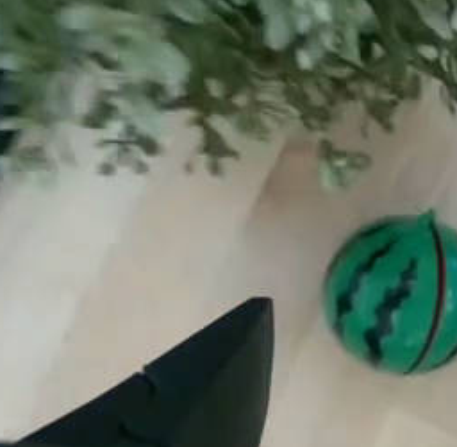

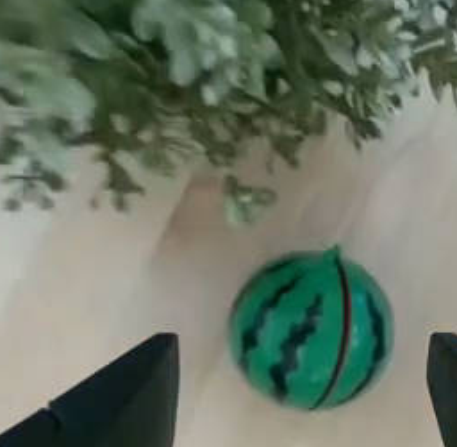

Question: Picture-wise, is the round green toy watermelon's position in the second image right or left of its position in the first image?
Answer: left

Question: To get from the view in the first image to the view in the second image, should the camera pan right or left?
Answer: right

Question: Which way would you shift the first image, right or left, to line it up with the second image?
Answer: left

